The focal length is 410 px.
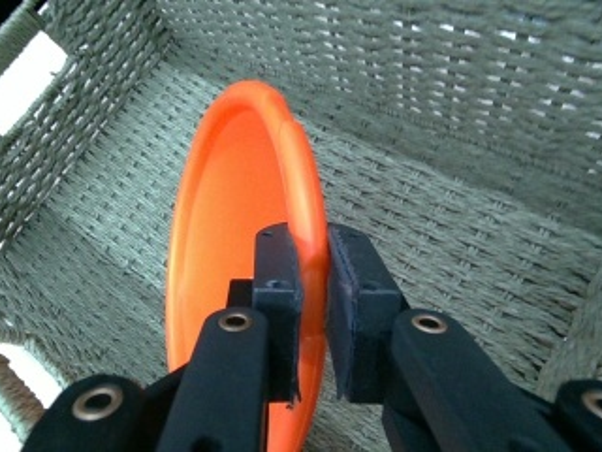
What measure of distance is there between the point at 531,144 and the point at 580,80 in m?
0.053

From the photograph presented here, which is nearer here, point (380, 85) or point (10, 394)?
point (10, 394)

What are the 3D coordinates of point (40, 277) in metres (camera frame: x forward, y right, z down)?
(0.315, -0.213, 0.042)

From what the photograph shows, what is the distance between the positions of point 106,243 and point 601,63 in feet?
1.056

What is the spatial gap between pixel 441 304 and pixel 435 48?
0.141m

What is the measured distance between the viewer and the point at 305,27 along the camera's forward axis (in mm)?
264

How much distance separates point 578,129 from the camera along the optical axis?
8.67 inches

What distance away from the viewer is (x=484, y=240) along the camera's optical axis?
0.817 ft

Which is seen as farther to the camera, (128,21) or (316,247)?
(128,21)

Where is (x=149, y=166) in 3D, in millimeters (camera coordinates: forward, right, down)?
(332, -127, -50)

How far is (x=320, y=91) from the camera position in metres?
0.317

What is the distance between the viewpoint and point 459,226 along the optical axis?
25.5 centimetres

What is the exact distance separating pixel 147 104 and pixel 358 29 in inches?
8.16

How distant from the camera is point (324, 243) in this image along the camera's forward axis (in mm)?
94

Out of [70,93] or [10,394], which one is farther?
[70,93]

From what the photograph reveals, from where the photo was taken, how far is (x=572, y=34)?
183 millimetres

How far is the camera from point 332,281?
0.294 ft

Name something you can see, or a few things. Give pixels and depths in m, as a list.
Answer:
- orange plate (232, 217): 0.205 m
- basket (450, 234): 0.255 m
